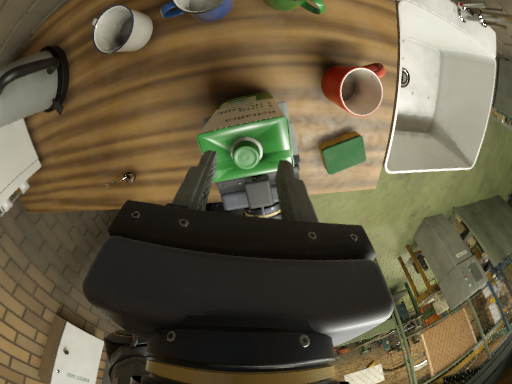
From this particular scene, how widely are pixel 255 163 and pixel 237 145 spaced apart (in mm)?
24

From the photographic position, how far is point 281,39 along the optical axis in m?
0.267

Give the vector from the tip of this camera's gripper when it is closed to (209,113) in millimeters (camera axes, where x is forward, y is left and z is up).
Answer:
(187, 82, 129)

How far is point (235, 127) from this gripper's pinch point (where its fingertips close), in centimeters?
4.4

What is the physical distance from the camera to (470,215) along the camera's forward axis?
1.564 meters

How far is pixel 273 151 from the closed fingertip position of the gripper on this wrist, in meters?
0.044

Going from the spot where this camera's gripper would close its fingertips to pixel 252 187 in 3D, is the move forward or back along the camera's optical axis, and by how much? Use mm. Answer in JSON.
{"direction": "forward", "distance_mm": 76}

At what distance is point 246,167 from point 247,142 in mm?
24

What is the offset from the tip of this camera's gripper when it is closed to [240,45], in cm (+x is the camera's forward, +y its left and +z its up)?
(11.1, 1.9, 23.3)

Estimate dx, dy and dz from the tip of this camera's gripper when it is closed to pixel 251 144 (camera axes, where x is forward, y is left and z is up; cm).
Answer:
(1.6, -0.3, 2.2)

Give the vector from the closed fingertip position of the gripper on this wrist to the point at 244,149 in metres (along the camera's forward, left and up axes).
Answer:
(0.014, 0.003, 0.017)

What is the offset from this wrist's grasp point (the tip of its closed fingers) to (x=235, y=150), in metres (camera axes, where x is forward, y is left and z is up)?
(0.015, 0.011, 0.016)

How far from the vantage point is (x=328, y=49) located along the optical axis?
0.273m

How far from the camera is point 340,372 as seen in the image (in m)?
4.627

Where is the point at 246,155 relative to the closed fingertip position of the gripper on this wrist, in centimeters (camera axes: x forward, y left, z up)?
(1.8, 0.1, 1.2)

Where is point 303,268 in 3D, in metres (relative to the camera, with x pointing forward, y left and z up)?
(0.061, -0.016, -0.026)

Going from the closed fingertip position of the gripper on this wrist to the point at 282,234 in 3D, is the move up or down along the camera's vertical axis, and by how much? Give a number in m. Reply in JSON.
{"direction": "down", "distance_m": 0.038}

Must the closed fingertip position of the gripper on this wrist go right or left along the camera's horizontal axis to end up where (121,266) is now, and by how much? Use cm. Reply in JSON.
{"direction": "left", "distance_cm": 3.5}

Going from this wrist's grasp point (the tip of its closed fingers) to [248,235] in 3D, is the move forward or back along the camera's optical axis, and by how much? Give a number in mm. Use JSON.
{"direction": "back", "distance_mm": 92}

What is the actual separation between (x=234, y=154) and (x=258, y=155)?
22mm
